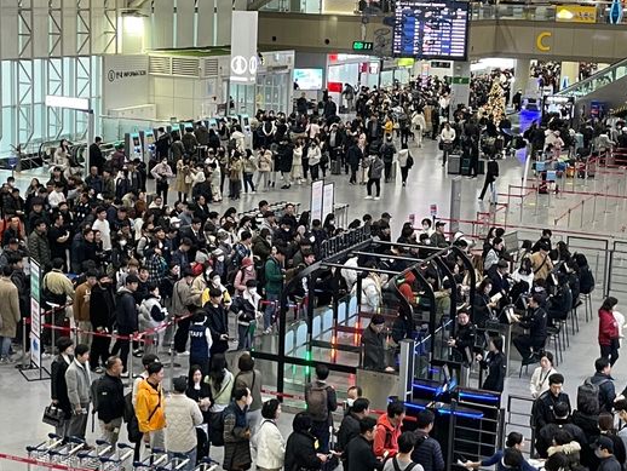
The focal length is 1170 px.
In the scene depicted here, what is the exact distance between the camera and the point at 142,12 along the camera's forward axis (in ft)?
118

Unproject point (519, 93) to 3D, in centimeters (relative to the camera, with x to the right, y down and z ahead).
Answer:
(877, -602, 4989)

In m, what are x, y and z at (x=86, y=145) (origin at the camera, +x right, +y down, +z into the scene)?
(-6.04, -2.39, 30.93)

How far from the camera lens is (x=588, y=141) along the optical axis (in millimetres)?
34607

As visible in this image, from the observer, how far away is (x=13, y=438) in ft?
41.0

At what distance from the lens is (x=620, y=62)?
128 ft

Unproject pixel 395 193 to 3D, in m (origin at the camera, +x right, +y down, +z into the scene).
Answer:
(2.01, -1.04, 28.81)

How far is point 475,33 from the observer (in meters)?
40.2

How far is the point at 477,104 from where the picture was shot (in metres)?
46.0

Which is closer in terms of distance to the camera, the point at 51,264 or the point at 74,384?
the point at 74,384

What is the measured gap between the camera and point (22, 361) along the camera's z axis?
586 inches

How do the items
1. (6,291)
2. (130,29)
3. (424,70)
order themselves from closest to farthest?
(6,291), (130,29), (424,70)

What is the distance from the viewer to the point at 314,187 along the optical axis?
67.9 feet

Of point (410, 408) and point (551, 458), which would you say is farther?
point (410, 408)

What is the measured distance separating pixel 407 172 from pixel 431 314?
1684 centimetres

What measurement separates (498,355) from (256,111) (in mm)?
25226

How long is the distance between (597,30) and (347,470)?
3341 centimetres

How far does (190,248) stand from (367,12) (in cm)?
1436

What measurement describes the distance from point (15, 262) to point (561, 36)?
1164 inches

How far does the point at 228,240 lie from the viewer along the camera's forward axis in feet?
58.1

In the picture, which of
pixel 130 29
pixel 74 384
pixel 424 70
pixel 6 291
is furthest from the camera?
pixel 424 70

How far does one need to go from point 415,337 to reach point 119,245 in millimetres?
5940

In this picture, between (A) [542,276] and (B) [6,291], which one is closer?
(B) [6,291]
